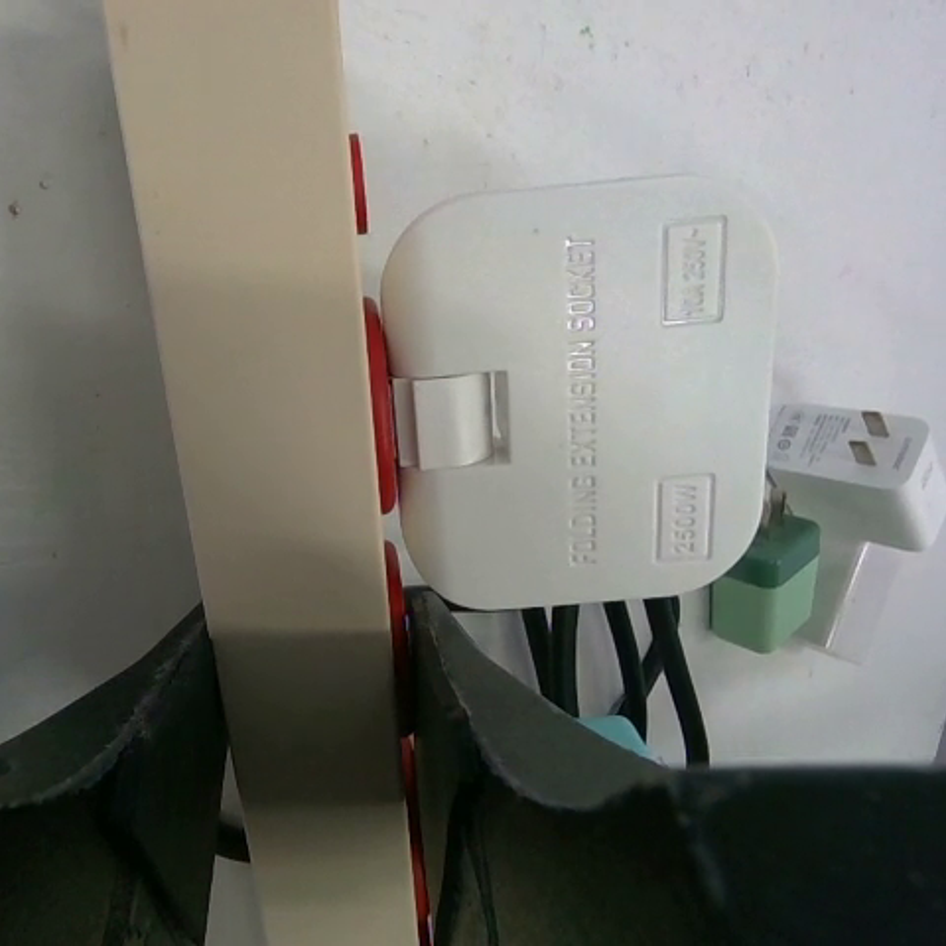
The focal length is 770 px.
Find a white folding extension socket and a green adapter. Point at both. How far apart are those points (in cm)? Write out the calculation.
White folding extension socket: pixel (576, 375), depth: about 10.9 cm
Green adapter: pixel (763, 586), depth: about 29.0 cm
Offset in the image plane: about 13.3 cm
Depth offset = 29.0 - 10.9 = 18.1 cm
Distance = sqrt(offset in the image plane^2 + depth offset^2) = sqrt(13.3^2 + 18.1^2) = 22.5 cm
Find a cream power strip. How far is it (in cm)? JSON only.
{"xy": [269, 395], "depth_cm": 10.4}
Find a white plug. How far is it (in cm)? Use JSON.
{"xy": [858, 466], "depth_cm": 28.5}
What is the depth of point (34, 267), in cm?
13.4
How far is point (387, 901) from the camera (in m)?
0.139
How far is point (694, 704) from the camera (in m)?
0.295
